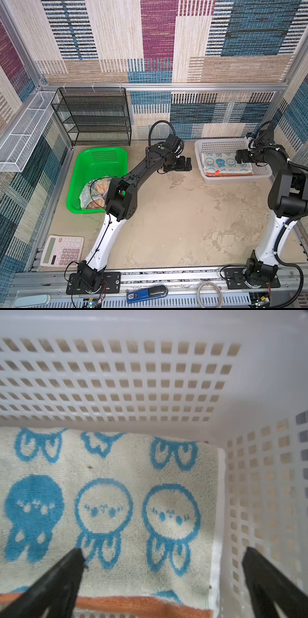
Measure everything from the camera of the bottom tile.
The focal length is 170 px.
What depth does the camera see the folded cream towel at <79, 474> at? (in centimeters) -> 15.7 cm.
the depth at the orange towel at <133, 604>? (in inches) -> 6.1 in.
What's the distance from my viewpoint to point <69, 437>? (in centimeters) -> 16.0 cm.
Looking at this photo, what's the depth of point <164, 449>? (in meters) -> 0.150 m.
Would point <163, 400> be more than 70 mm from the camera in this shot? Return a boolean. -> True
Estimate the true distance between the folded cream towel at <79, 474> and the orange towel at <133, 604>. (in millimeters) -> 117 mm.
